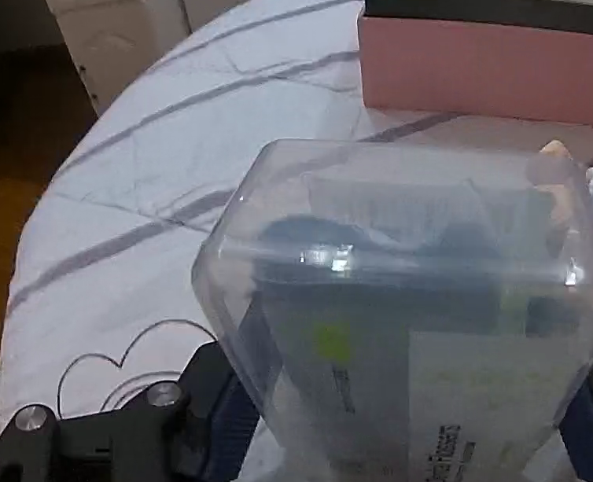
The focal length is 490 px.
Prompt: What's the camera depth reading for the round bed at pixel x=162, y=159?
Response: Around 20.1 centimetres.

Prompt: Depth of the surface at x=186, y=166 minus depth of the surface at x=546, y=424?
Response: Around 12.1 centimetres.

Prompt: Can you measure the surface at x=442, y=84 to the round bed at pixel x=162, y=159?
Response: Around 12.3 centimetres.

Prompt: i need the depth for the surface at x=163, y=399
Response: Around 8.4 centimetres.

